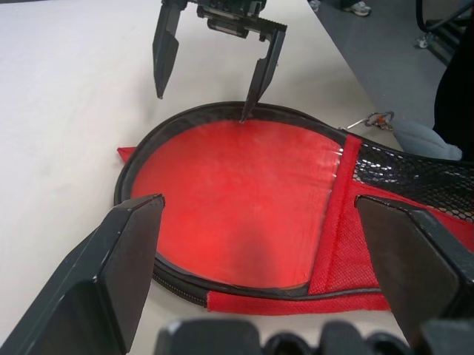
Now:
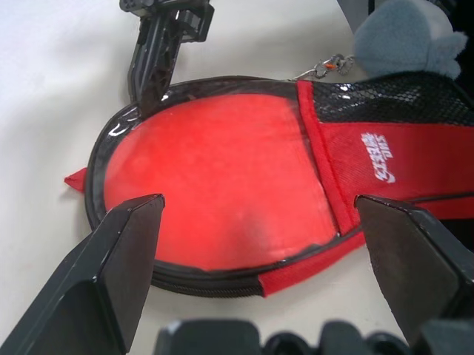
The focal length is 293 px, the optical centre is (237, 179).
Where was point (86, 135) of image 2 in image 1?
hidden
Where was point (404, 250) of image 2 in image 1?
on the gripper
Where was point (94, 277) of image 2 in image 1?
on the gripper
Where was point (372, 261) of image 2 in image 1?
on the gripper
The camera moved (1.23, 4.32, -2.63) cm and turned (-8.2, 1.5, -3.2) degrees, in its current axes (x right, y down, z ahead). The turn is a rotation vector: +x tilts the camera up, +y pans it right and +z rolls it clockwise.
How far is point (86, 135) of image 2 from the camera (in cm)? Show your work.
Same point in image 1: hidden, so can't triangulate
Depth ~ 22.4 cm
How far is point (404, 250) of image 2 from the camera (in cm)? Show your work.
Same point in image 1: it moves with the camera, so can't triangulate
Depth ~ 7.4 cm
